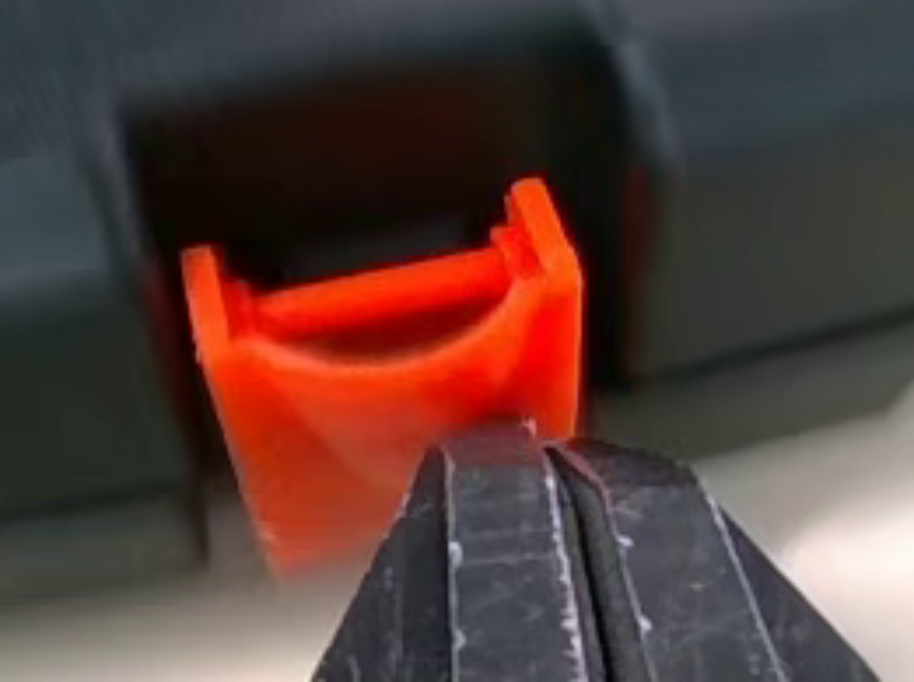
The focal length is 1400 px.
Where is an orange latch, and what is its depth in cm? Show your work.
Pixel: (386, 351)
Endpoints: (217, 413), (584, 336)
Size in pixels = √((584 - 217)² + (413 - 336)²) = 375 px
Real size ≈ 2.5 cm
Distance = focal length × real size / size in pixels = 1400 × 2.5 / 375 = 9.3 cm
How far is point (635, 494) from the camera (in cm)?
8.2
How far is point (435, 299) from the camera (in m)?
0.095
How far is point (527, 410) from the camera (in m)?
0.098
